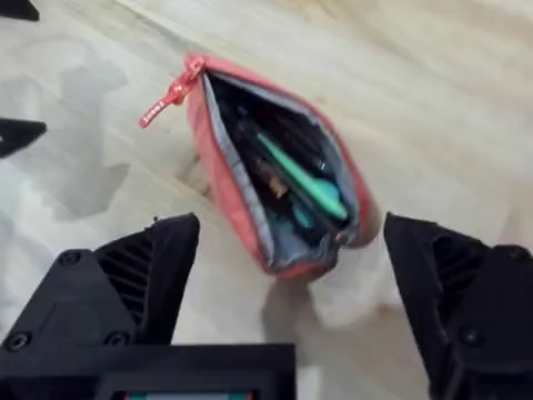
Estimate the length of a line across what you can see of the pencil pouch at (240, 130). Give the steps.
Actual span: about 19.9 cm
Edge pixels: (184, 63), (340, 247)
Apparent span = sqrt((340 - 184)^2 + (247 - 63)^2) = 241 px
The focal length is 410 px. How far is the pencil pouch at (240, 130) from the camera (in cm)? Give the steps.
Distance from the camera = focal length * actual span / apparent span = 410 * 19.9 / 241 = 33.9 cm
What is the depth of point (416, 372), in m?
0.320
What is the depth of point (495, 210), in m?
0.342
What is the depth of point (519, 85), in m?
0.370
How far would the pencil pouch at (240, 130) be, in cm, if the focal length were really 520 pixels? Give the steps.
Distance from the camera = focal length * actual span / apparent span = 520 * 19.9 / 241 = 42.9 cm
